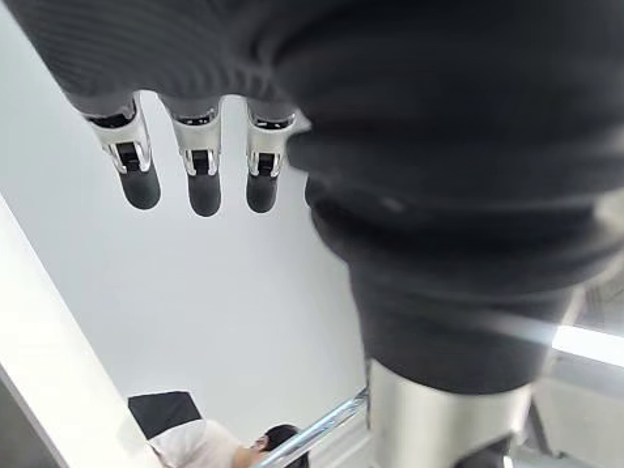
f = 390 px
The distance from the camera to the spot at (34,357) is 510 millimetres.
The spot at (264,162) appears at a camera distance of 175 millimetres.
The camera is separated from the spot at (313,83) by 63 millimetres.
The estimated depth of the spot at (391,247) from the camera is 63 millimetres.
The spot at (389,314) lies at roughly 71 millimetres from the camera.
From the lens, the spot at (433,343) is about 69 millimetres away.
